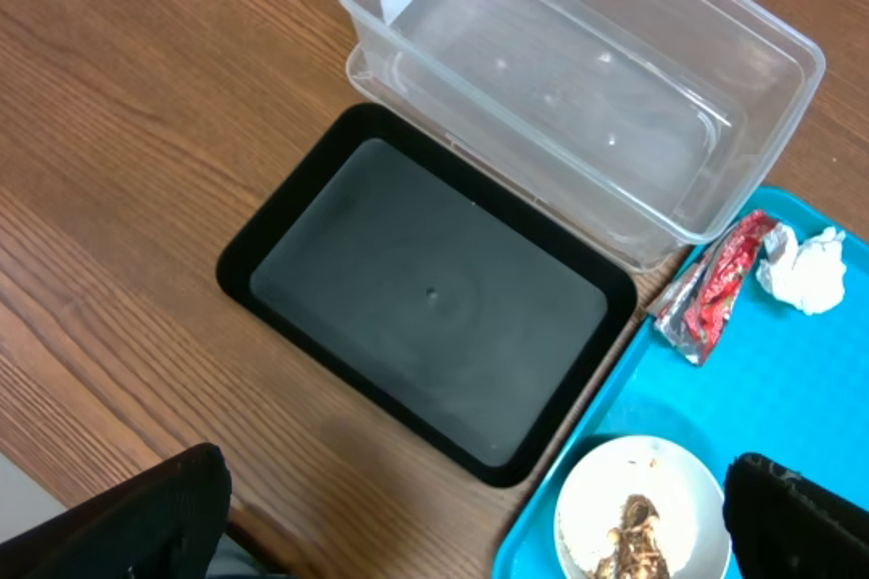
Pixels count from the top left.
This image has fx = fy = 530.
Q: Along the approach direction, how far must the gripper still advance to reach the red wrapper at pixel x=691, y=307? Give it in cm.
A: Close to 28.5 centimeters.
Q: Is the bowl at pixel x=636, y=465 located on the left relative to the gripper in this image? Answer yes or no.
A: no
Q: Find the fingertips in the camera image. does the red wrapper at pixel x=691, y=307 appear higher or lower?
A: In the camera image, the red wrapper at pixel x=691, y=307 appears higher than the fingertips.
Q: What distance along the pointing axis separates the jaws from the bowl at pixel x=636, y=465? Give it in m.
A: Roughly 0.218 meters ahead of the tips.
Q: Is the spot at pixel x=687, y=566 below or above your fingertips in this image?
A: In the image, the spot at pixel x=687, y=566 is below the fingertips.
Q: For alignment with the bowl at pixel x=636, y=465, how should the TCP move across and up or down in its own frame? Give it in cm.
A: Aligning the claw with the bowl at pixel x=636, y=465 in the tool frame takes 11.6 centimeters to the right and 21.3 centimeters down.
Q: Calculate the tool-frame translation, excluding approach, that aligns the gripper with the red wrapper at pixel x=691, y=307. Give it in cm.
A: The gripper should go 16.3 centimeters to the right and 11.7 centimeters down.
